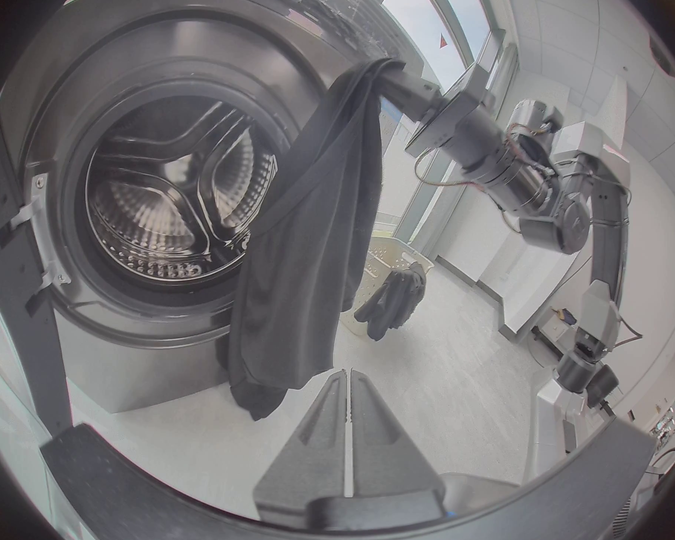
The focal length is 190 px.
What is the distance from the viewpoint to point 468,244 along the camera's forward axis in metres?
1.967

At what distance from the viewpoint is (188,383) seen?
0.345 metres

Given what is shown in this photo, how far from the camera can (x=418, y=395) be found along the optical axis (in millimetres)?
641

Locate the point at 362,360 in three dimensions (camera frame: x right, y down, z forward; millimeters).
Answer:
(95, 352, 706)

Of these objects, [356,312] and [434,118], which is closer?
[434,118]

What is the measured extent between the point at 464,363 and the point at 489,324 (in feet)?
2.657

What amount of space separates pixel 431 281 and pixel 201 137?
1842 mm

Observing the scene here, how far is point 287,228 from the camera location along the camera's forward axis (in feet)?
0.537

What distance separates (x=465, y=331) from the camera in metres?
1.148

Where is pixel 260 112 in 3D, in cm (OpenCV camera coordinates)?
(-8.8, -17.6, 17.0)

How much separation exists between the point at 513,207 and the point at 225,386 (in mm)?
697

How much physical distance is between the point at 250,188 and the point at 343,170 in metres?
0.470

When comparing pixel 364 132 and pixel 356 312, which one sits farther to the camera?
pixel 356 312

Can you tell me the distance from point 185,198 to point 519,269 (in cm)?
289.2

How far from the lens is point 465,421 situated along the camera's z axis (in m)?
0.566

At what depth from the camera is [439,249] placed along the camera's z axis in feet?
7.178

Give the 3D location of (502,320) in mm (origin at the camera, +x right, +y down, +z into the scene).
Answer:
(1513, 470, 1389)

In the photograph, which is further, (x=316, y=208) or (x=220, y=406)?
(x=220, y=406)

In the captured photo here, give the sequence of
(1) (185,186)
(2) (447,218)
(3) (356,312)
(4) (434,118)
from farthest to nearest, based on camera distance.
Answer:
(2) (447,218) > (3) (356,312) > (1) (185,186) > (4) (434,118)

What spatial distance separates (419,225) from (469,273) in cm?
87.5

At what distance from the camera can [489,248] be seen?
1824mm

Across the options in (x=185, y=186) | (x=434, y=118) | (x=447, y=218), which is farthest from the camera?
(x=447, y=218)

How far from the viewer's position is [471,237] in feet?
6.317
